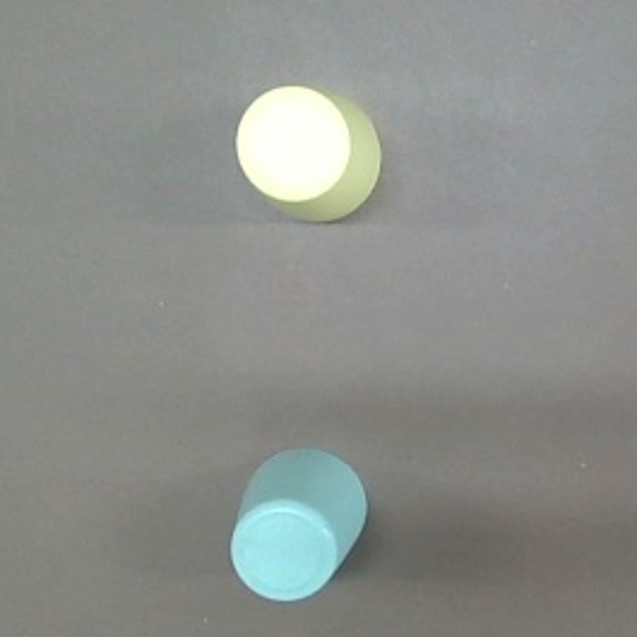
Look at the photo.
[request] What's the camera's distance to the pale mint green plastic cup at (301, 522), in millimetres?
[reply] About 488 mm.
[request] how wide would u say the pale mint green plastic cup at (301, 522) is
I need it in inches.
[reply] Something like 2.5 in.
